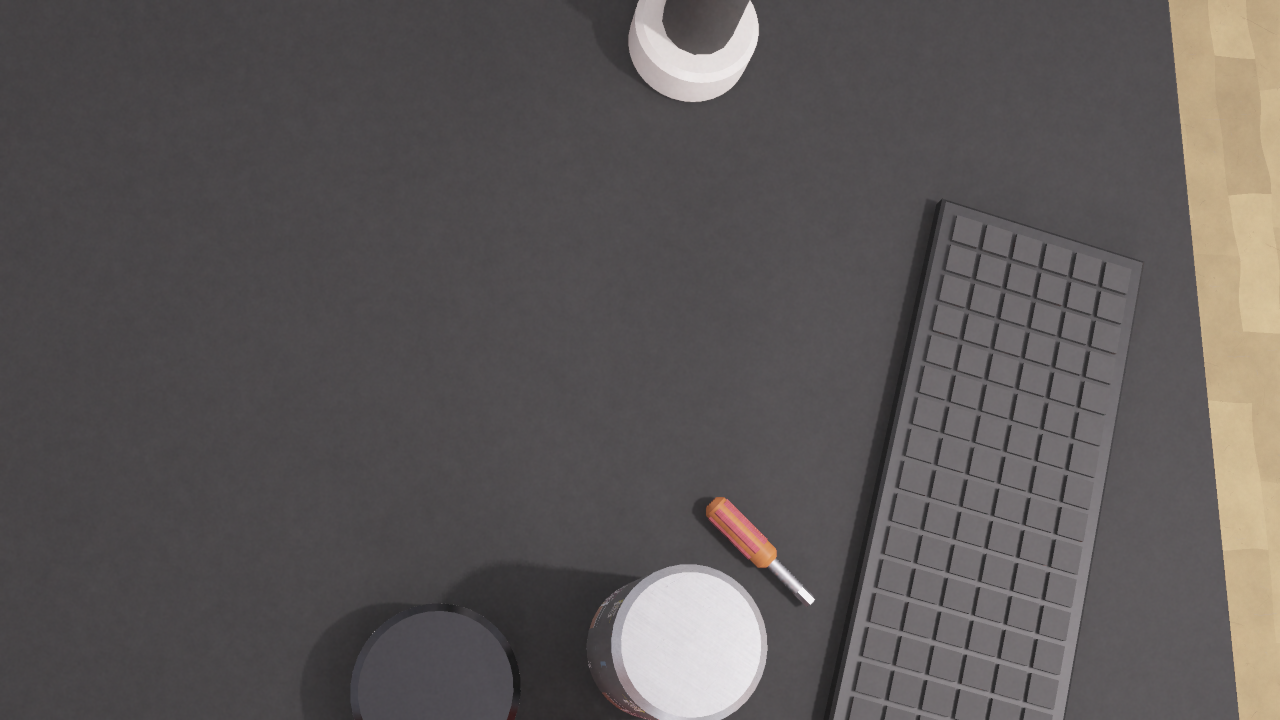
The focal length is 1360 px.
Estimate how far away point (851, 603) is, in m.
0.750
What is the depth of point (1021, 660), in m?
0.747
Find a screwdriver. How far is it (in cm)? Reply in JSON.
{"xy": [753, 544], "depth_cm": 74.1}
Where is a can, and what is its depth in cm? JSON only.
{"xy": [678, 645], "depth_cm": 62.8}
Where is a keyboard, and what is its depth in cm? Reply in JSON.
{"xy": [989, 478], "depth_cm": 76.8}
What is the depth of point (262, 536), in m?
0.717
